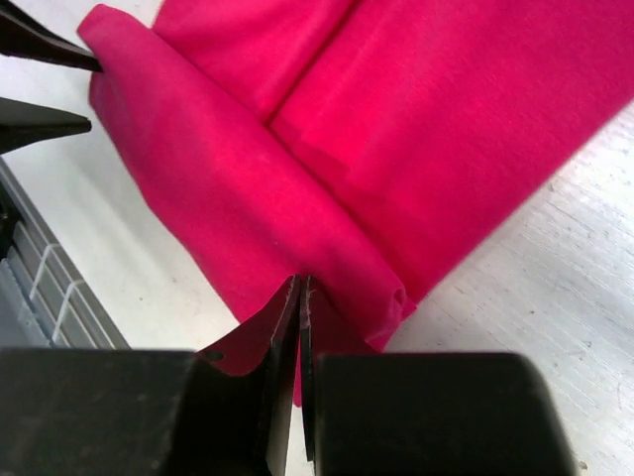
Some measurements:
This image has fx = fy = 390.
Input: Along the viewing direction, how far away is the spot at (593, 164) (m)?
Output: Its depth is about 0.124 m.
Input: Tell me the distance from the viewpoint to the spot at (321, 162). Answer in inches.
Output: The camera is 6.8 in from the spot at (321, 162).
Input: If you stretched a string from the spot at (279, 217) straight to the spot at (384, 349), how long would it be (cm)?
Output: I get 7.1 cm.
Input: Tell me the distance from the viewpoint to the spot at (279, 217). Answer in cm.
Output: Somewhere near 15.2 cm.
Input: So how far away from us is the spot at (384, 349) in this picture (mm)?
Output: It's 165 mm away.
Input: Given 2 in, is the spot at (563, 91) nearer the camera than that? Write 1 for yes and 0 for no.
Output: 0
